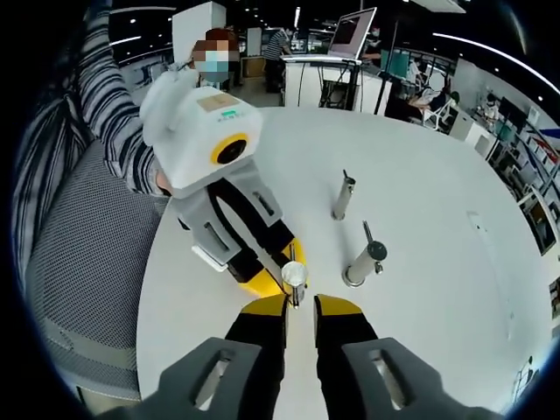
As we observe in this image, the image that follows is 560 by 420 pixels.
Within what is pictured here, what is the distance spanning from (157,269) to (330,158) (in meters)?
0.336

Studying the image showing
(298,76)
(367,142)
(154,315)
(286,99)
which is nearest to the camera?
(154,315)

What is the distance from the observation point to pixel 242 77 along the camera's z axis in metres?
3.760

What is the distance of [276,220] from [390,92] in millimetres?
2458

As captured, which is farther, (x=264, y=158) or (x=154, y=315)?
(x=264, y=158)

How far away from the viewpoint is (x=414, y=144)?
420 mm

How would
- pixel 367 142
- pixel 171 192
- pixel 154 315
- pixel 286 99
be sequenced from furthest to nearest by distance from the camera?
pixel 286 99
pixel 367 142
pixel 154 315
pixel 171 192

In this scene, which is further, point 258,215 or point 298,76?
point 298,76

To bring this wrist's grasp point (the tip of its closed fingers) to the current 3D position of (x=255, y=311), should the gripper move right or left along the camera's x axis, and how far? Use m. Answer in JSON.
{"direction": "left", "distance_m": 0.023}

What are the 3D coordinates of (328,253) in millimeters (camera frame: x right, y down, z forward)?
(44, 46, 212)

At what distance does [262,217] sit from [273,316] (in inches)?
3.62

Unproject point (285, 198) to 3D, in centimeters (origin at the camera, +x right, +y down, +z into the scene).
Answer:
(-0.8, -2.3, 26.5)

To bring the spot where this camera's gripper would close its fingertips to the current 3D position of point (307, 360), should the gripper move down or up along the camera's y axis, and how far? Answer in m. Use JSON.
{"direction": "down", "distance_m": 0.078}

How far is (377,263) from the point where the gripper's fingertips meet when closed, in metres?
0.071

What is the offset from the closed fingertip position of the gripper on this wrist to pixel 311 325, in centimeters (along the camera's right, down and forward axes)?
(1.5, 4.9, 3.4)

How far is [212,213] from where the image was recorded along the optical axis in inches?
5.29

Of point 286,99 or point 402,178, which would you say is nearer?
point 402,178

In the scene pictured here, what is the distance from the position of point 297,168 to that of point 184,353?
0.313 meters

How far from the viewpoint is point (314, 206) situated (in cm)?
25.7

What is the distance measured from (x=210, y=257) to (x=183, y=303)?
0.098m

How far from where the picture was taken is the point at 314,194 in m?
0.271

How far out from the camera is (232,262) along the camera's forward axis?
13.3 cm

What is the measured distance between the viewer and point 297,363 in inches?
5.27

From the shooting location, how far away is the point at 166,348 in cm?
12.5

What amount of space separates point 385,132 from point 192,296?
567 mm

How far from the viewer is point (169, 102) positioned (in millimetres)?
76

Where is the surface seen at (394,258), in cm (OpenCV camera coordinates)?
(13.2, 5.7, 20.7)
